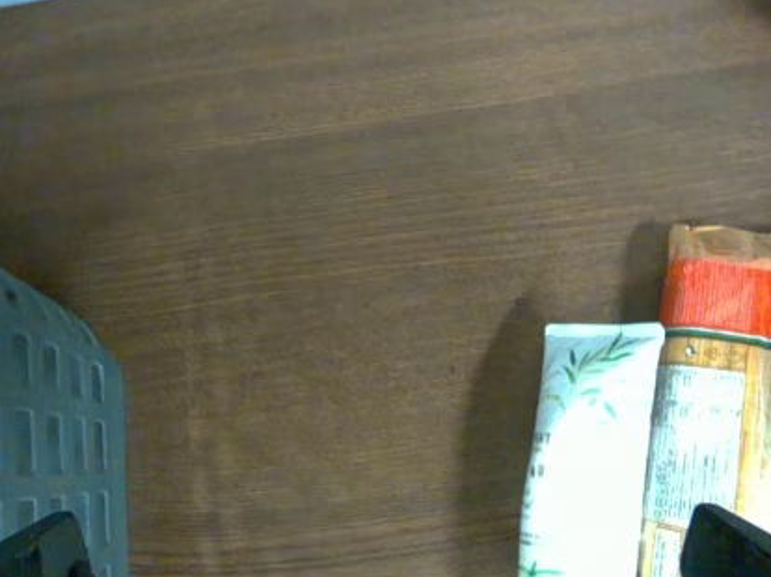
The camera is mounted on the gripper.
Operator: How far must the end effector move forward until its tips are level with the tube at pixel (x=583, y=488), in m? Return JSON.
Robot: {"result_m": 0.162}
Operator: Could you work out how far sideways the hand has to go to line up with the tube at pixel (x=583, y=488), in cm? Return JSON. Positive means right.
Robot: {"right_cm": 9.6}
